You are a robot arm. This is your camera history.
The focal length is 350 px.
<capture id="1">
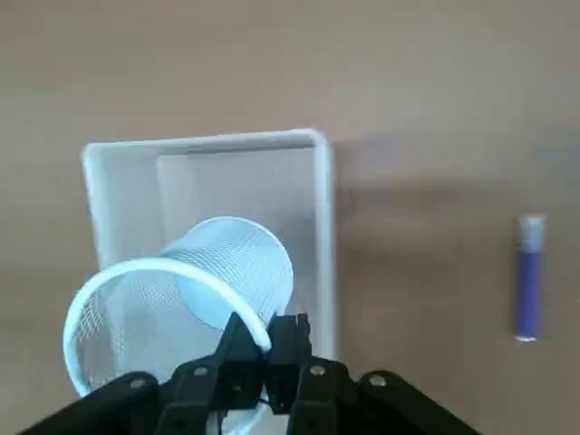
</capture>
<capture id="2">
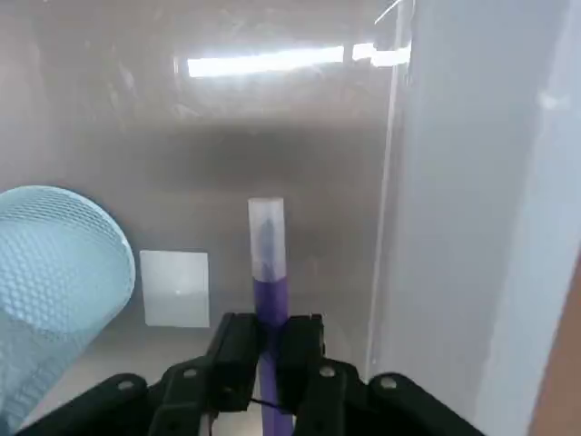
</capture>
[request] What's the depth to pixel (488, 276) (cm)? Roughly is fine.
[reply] 19 cm.
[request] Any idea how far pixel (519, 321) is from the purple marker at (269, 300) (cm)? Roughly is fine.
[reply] 16 cm.
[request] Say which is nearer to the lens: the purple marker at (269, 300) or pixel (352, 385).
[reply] Pixel (352, 385).
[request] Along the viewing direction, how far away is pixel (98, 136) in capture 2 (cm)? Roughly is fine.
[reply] 17 cm.
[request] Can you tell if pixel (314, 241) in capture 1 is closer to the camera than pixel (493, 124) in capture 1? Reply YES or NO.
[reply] NO.
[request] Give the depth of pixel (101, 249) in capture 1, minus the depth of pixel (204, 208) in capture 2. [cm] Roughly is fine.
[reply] 19 cm.
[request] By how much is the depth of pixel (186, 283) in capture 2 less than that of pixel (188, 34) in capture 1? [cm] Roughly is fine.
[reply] 21 cm.
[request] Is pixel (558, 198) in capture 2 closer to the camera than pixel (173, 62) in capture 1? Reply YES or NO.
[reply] YES.
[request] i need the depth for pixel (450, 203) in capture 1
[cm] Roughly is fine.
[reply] 36 cm.
